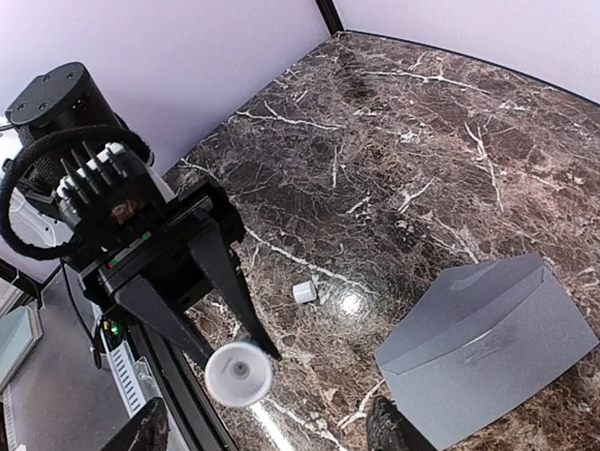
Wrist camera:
Input: In a horizontally mirrored copy of this shot, the envelope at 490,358 sits on which side of the small white cap at 304,292, right or left?
Output: left
Input: If the gripper needs to retreat from the envelope, does it go left or right from the camera's viewpoint?
Output: left
Input: If the gripper slid straight sideways into the small white cap at 304,292, which side of the small white cap at 304,292, as the camera sees it, would take the hit, right or left?
Output: left
